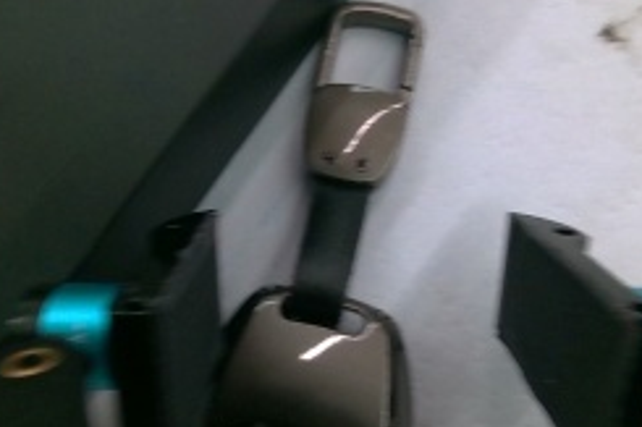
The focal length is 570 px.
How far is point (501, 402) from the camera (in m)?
0.111
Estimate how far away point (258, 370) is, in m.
0.097
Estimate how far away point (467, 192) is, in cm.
12.0
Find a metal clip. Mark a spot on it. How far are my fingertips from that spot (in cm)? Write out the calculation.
Where the fingertips would meet: pixel (355, 265), depth ~ 11.4 cm
Metal clip: pixel (357, 113), depth ~ 11.7 cm
Forward = object depth - fingertip depth = 11.7 - 11.4 = 0.3 cm
Right of the fingertips ~ 0.1 cm
Down from the fingertips ~ -3.1 cm
Distance = sqrt(forward**2 + right**2 + down**2) = sqrt(0.3**2 + 0.1**2 + (-3.1)**2) = 3.1 cm
